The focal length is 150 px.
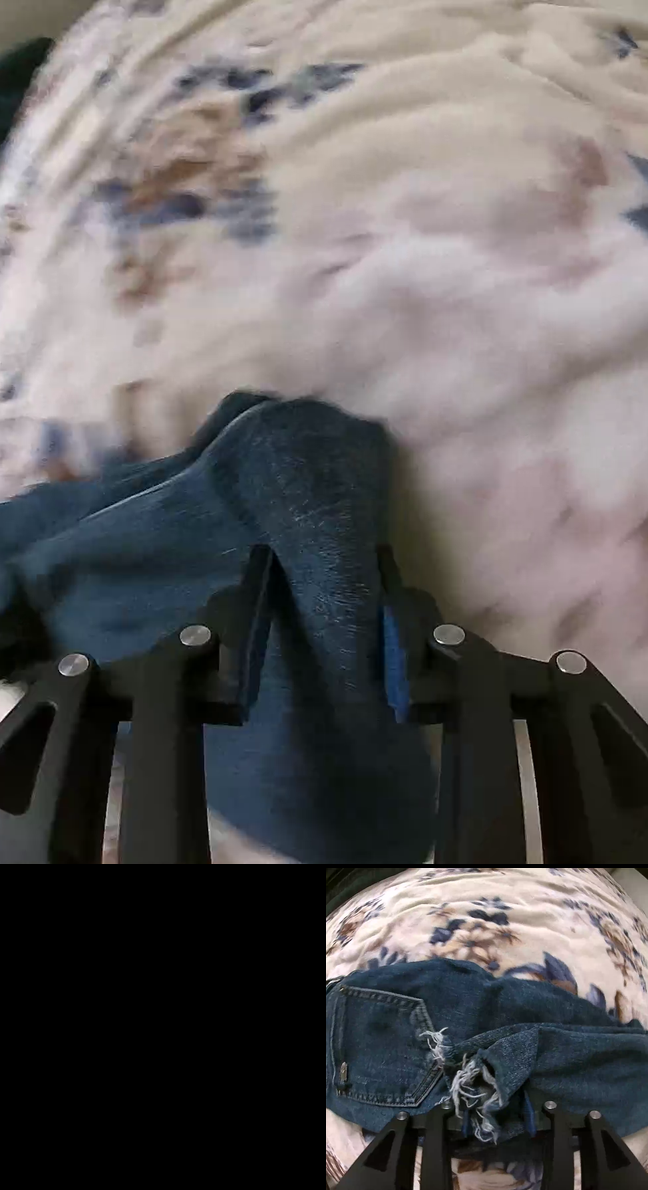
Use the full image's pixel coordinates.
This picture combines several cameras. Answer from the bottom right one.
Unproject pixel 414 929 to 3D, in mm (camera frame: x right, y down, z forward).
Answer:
(-104, -140, 161)

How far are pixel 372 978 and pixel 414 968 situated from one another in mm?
55

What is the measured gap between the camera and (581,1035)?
0.345 ft

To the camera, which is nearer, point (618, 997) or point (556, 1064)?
point (556, 1064)

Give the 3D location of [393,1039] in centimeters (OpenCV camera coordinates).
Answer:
(-8.5, 0.8, 11.7)

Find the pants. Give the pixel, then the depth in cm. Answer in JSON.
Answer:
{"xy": [581, 1066], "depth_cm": 10.2}

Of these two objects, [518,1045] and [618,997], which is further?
[618,997]

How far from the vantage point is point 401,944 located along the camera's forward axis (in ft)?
0.515

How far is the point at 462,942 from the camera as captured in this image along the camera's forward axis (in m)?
0.157

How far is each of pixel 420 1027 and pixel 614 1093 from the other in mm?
190

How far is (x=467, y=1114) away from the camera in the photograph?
0.074m

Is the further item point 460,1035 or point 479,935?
point 479,935

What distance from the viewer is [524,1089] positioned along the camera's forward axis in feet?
0.298

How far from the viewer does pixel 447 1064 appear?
0.101m

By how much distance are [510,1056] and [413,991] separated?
0.100 m

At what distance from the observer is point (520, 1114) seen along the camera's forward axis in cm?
9.0

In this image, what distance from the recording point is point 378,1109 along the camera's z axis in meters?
0.098
